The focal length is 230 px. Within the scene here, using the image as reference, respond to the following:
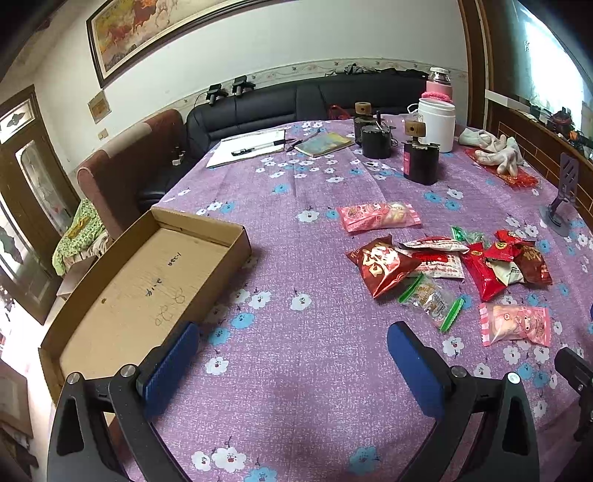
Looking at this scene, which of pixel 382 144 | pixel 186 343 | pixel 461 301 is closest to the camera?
pixel 186 343

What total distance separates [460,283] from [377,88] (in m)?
1.45

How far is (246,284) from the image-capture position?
0.23m

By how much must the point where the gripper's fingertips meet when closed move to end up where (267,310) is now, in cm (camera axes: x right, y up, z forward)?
(-2.3, -1.5, 7.3)

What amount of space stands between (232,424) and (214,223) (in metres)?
0.21

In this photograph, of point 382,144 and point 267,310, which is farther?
point 382,144

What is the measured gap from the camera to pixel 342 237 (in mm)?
252

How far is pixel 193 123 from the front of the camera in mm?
1294

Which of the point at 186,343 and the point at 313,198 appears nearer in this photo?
the point at 186,343

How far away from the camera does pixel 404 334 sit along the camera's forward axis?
0.304ft

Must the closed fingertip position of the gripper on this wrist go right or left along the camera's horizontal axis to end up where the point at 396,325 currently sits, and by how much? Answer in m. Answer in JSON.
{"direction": "right", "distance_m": 0.051}

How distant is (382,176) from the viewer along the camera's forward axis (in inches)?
12.57

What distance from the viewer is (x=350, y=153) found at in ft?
1.33

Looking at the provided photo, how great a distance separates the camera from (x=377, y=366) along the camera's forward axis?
15.1 cm

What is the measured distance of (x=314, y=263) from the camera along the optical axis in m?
0.23

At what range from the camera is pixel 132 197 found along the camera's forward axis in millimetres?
1094

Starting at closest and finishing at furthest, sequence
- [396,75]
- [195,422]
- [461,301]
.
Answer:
1. [195,422]
2. [461,301]
3. [396,75]

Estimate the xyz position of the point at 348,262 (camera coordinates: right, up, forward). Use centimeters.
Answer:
(5.6, -0.6, 22.6)

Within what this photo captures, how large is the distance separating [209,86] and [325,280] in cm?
180.4

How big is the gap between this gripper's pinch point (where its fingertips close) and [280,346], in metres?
0.06

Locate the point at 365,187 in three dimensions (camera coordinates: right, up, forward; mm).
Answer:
(104, 99, 306)

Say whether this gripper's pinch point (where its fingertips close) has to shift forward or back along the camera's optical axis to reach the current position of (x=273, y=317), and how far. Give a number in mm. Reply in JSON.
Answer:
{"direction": "forward", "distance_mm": 67}

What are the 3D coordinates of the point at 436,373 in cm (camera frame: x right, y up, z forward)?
(5.4, -4.4, 6.5)

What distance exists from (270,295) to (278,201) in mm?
156

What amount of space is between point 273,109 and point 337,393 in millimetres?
1483

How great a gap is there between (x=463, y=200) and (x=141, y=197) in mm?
1481

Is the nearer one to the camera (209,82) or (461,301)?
(461,301)
